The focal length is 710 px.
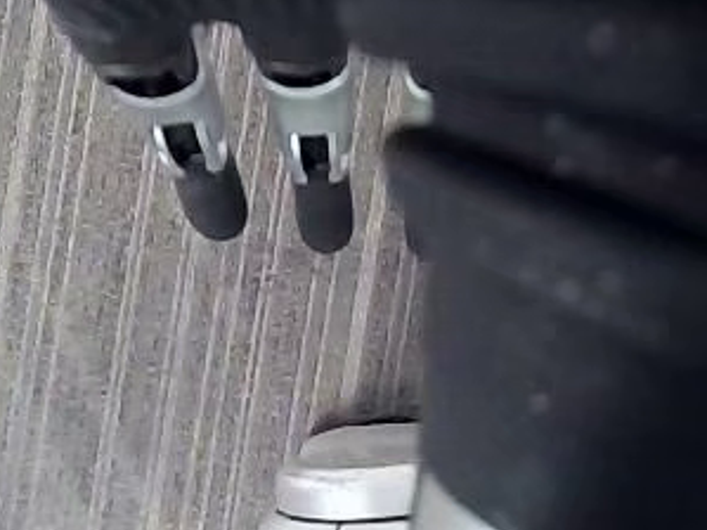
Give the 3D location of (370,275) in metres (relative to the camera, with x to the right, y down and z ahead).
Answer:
(0.015, 0.008, 0.541)

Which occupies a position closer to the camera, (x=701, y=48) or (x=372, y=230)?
(x=701, y=48)

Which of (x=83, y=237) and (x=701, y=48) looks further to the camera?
(x=83, y=237)

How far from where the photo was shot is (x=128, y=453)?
54.5 centimetres

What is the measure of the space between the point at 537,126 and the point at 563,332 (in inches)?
0.63

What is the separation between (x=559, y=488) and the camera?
56 mm

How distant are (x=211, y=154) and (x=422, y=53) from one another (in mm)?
104

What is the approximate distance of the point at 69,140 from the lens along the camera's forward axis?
0.573m

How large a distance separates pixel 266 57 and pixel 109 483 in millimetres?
496

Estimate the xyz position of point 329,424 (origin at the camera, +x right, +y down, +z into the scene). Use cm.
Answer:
(-1.6, 12.0, 53.2)

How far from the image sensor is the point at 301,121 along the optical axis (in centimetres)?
15.1

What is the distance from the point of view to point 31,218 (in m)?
0.568

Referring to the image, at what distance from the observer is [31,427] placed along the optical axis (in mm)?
552

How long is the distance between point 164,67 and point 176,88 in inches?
0.50

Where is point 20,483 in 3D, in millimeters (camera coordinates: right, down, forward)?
(-245, 164, 550)

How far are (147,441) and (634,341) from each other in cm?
53.8

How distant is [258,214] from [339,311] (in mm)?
95

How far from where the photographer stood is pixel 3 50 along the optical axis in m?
0.584

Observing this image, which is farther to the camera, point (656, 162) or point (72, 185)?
point (72, 185)

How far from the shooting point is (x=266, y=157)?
1.835ft

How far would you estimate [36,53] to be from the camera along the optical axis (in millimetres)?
583
